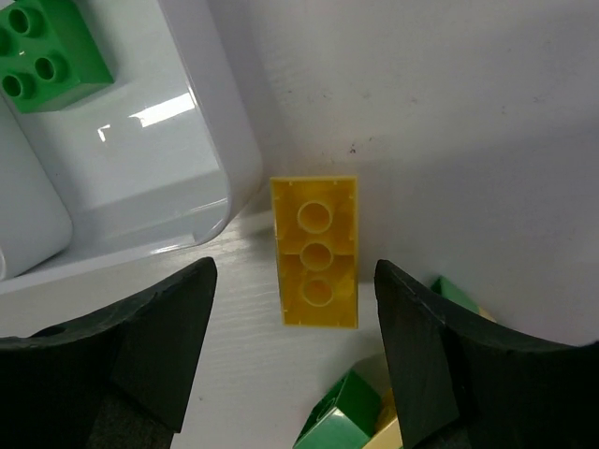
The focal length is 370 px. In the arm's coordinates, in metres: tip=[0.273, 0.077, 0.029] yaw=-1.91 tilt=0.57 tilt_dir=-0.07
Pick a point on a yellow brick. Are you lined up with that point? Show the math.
Yellow brick: pixel (315, 251)
Where the gripper would land: (294, 268)
Offset right in the picture ≈ 0.010 m
Offset up in the picture ≈ 0.009 m
Picture right, in the arm's axes = (cos(yaw), sin(yaw)) = (cos(-1.91), sin(-1.91)) = (-0.333, -0.943)
Picture up, in the arm's axes = (-sin(yaw), cos(yaw)) = (0.943, -0.333)
Move = offset right × picture right + offset up × picture up = 0.010 × (-0.333, -0.943) + 0.009 × (0.943, -0.333) = (0.005, -0.012) m
New position = tip + move = (0.273, 0.077) + (0.005, -0.012) = (0.278, 0.065) m
Length of the move = √(0.005² + (-0.012)²) = 0.013 m
Lined up (within 0.02 m)? 0.013 < 0.02, so yes
